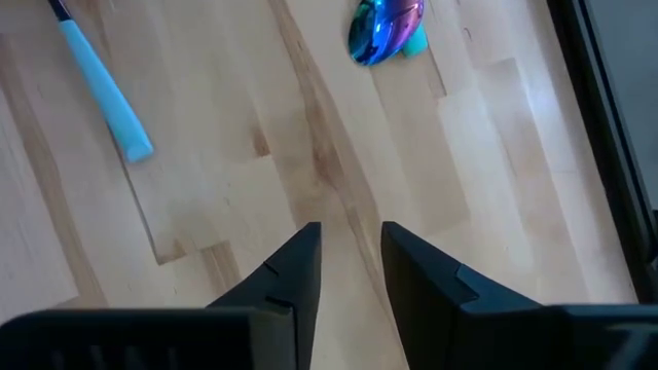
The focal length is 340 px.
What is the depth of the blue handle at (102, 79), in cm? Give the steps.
Actual size ≈ 9.0 cm
Edge pixels: (73, 21), (142, 159)
Size in the image = √((142 − 73)² + (159 − 21)²) = 154 px
Depth = focal length × actual size ÷ size in the image = 340 × 9.0 ÷ 154 = 19.9 cm
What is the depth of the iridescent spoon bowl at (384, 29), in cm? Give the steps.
Actual size ≈ 5.7 cm
Edge pixels: (349, 32), (425, 32)
Size in the image = 425 − 349 = 76 px
Depth = focal length × actual size ÷ size in the image = 340 × 5.7 ÷ 76 = 25.5 cm
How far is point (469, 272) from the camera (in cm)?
7.3
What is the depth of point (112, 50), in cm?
20.2
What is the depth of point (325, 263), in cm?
22.9
